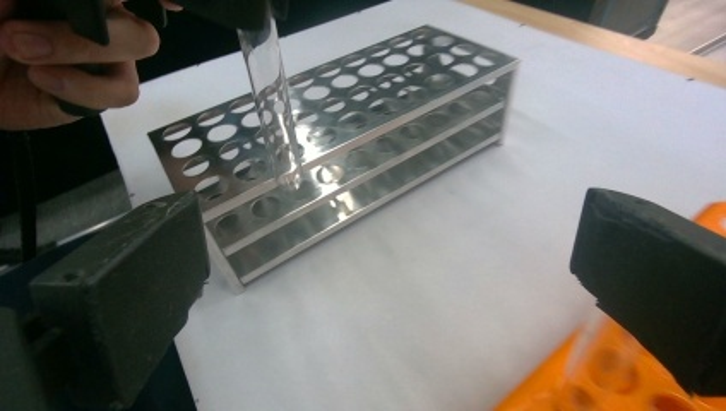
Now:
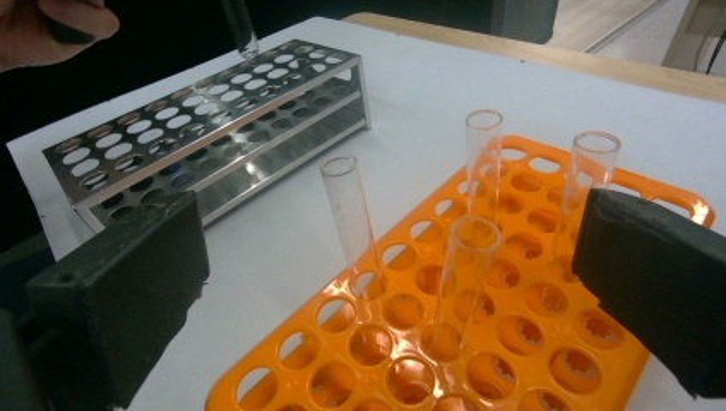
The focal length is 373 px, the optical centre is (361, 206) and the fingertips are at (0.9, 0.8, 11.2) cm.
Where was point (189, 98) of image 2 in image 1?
[310, 88]
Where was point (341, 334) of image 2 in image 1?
out of view
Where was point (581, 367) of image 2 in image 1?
out of view
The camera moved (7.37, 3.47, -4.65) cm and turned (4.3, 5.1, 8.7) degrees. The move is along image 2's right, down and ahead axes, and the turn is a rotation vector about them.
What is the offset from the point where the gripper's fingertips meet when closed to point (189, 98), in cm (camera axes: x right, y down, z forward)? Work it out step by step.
Same point in image 1: (310, 88)
Lens distortion: small
Corrected for the turn = (310, 88) rotated by (-4.3, -5.1, -8.7) degrees = (262, 128)
Parallax in x = 262 - 189 = 73 px
Pixels from centre = 262 - 361 = -99 px
Depth = (focal length × move right - pixels from centre × move ahead) / parallax = (373 × 7.37 - (-99) × (-4.65)) / 73 = (2749.01 - 460.35) / 73 = 2288.66 / 73 = 31.4 cm
Right of the camera ≈ -14.6 cm
Down from the camera ≈ -9.2 cm
From the fingertips = (right, down, depth) - fingertips = (-14.6, -9.2, 31.4) - (0.9, 0.8, 11.2) = (-15.5, -10.0, 20.2) cm
Between the fingers? no
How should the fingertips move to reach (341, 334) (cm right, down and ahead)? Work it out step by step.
Same point in image 1: out of view, so can't triangulate
Estimated depth ≈ 16.4 cm
Right of the camera = (x - centre x) × depth / focal length = (341 - 361) × 16.4 / 373 = -0.9 cm
Down from the camera = (y - centre y) × depth / focal length = (334 - 206) × 16.4 / 373 = 5.6 cm
From the fingertips = (right, down, depth) - fingertips = (-0.9, 5.6, 16.4) - (0.9, 0.8, 11.2) = (-1.8, 4.8, 5.2) cm
Between the fingers? no
